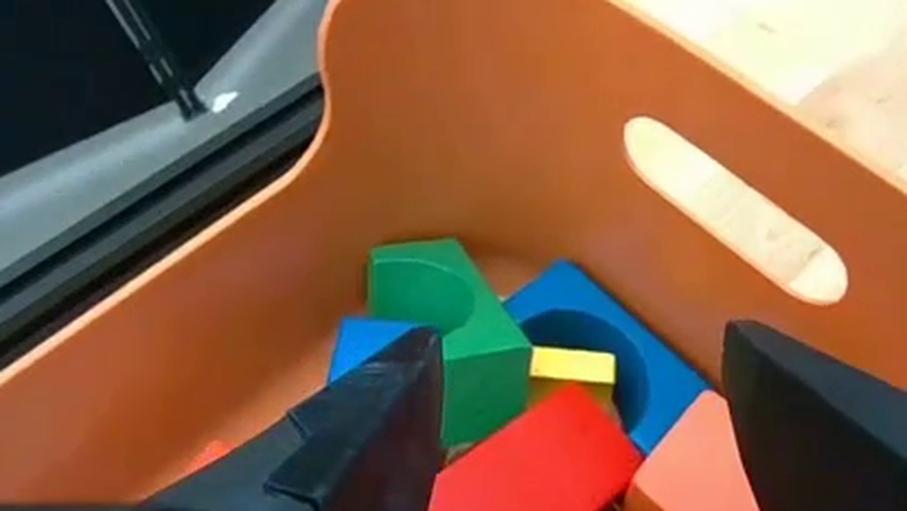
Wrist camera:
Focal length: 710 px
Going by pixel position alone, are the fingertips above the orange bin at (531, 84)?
No.
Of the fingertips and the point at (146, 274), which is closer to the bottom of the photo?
The fingertips are closer to the bottom edge than the point at (146, 274).
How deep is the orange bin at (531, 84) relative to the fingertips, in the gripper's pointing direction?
3.3 inches in the pointing direction.
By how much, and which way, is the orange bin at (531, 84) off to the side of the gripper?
0.2 inches left to line up with the orange bin at (531, 84).
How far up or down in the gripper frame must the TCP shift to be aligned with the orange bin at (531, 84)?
For the arm to point straight at the orange bin at (531, 84), its up/down shift in the tool frame is 1.3 inches up.
